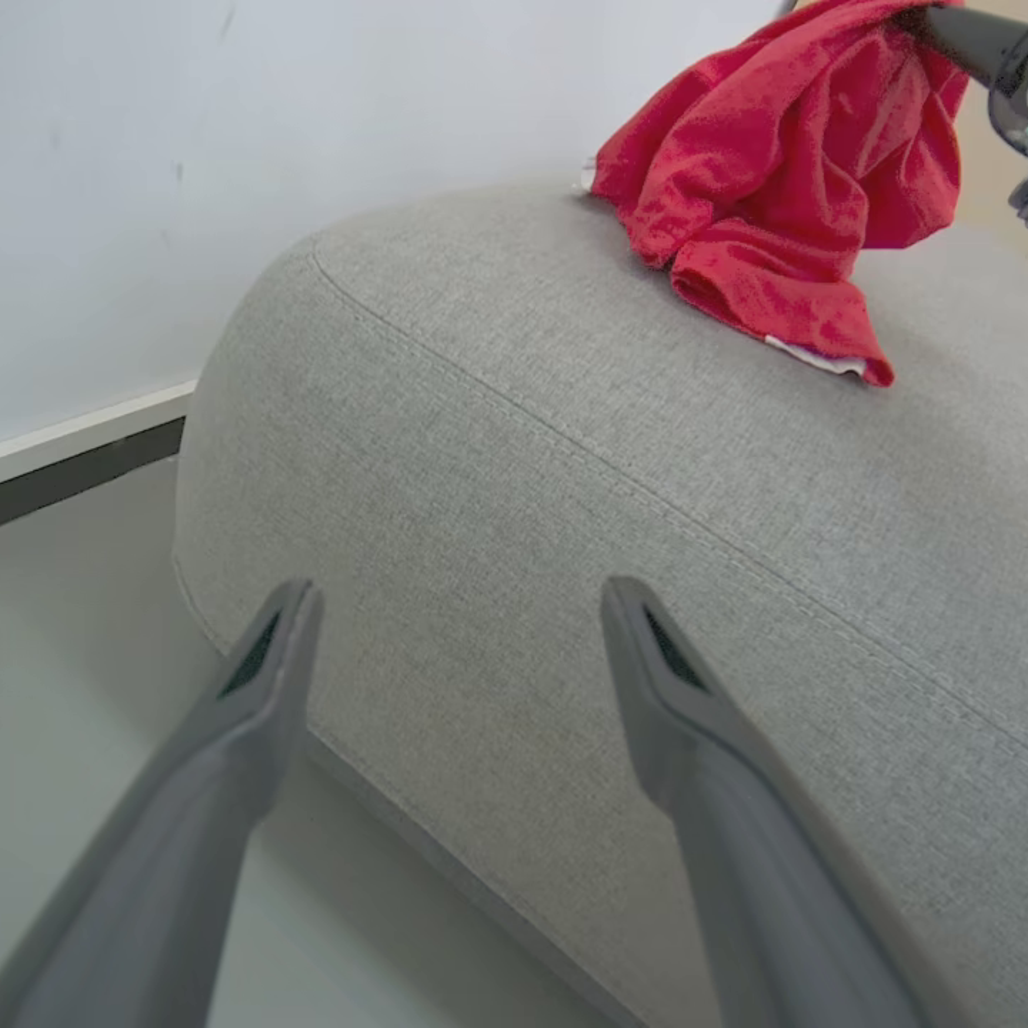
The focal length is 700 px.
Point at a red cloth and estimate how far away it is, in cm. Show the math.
Pixel: (777, 166)
Opposite edges: (649, 102), (952, 212)
Size in pixels = sqrt((952 - 649)^2 + (212 - 102)^2) = 322 px
Physical size: about 15.1 cm
Depth = focal length * physical size / size in pixels = 700 * 15.1 / 322 = 32.8 cm
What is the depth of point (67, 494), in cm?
58.4
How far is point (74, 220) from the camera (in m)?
0.453
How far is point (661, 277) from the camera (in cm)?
32.8
